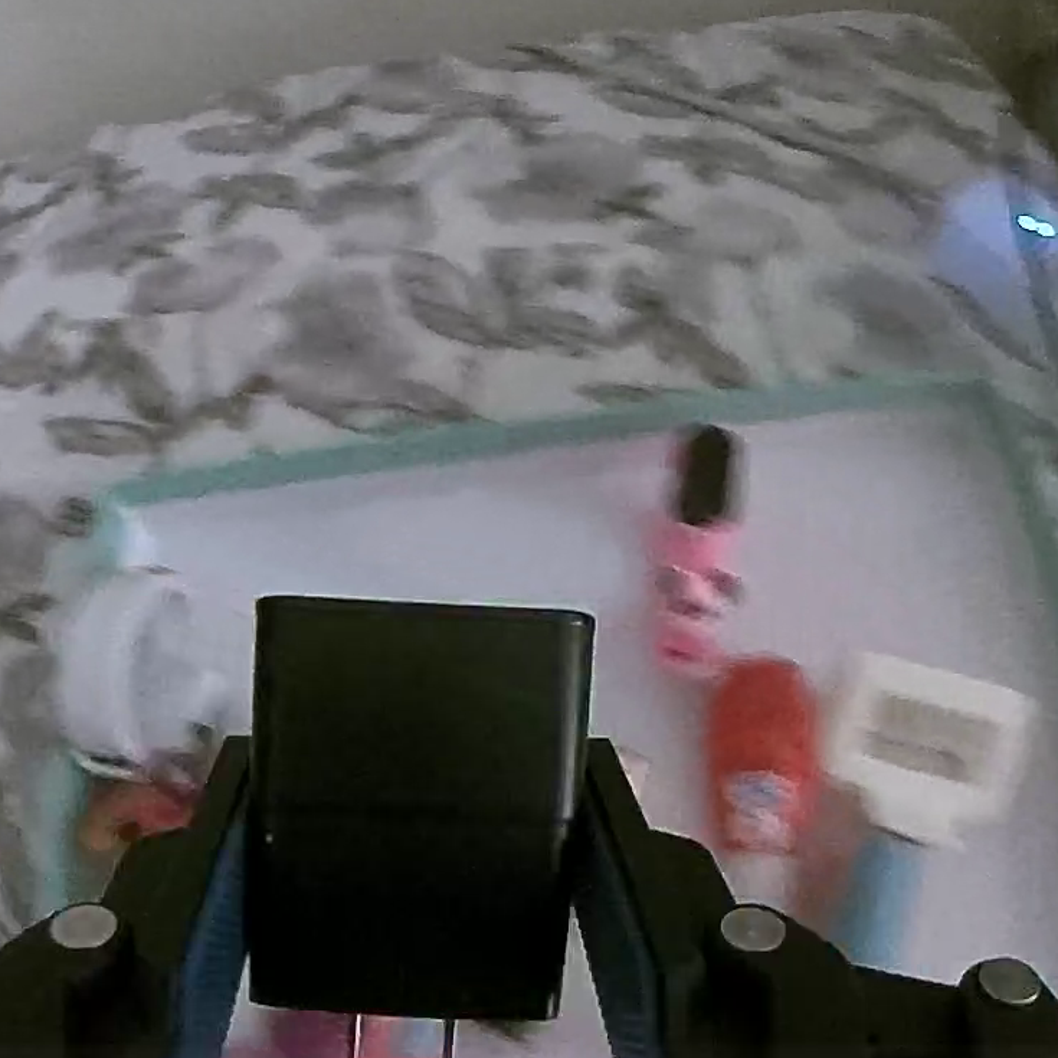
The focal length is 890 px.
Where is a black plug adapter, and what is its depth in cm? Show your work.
Location: (418, 737)
Opposite edges: (250, 801), (571, 818)
Size in pixels = sqrt((571 - 250)^2 + (818 - 801)^2) = 321 px
True size ≈ 3.7 cm
Depth = focal length * true size / size in pixels = 890 * 3.7 / 321 = 10.3 cm
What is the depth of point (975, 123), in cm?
33.1
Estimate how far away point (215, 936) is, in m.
0.08
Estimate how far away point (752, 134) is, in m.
0.35
